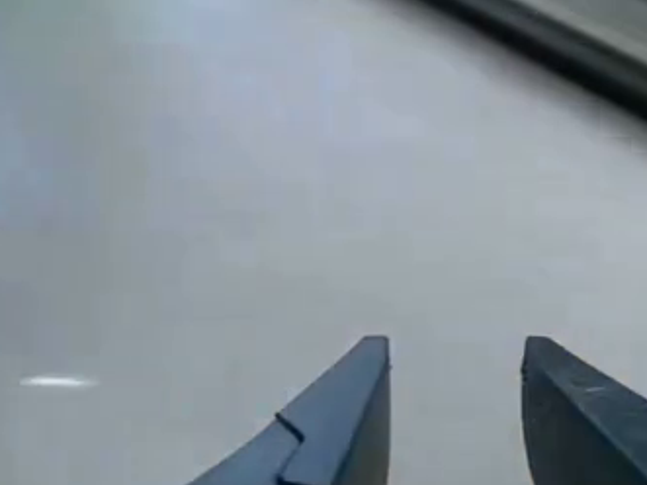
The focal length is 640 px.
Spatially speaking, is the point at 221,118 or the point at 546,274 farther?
the point at 221,118

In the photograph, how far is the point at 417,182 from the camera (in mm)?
280

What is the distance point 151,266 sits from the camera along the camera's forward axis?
28.1 cm

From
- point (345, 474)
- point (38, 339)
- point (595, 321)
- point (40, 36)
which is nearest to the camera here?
point (345, 474)

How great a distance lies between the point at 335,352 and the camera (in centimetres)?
24.8

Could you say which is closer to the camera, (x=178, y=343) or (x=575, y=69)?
(x=178, y=343)

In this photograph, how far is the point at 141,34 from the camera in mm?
353

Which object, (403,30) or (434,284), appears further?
(403,30)

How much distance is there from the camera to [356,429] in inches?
2.77

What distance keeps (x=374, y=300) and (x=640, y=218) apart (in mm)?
118

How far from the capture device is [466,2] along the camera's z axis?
31.6cm

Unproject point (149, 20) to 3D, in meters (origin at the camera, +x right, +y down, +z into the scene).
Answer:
(-0.091, -0.118, 0.358)

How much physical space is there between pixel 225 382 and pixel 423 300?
0.274ft

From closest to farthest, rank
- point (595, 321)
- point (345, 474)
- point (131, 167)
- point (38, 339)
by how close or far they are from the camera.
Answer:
point (345, 474) < point (595, 321) < point (38, 339) < point (131, 167)

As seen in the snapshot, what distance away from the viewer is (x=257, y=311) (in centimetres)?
26.2

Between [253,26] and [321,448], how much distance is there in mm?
310

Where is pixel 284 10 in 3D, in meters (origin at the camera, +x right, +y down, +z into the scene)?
(-0.019, -0.123, 0.346)

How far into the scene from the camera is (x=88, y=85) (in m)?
0.341

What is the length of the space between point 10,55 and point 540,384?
35.5cm

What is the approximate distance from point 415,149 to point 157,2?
0.175 m

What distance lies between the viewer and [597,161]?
270mm

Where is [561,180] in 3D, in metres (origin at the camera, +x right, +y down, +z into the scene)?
(0.105, -0.027, 0.268)

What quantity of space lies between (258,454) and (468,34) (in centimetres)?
29.4
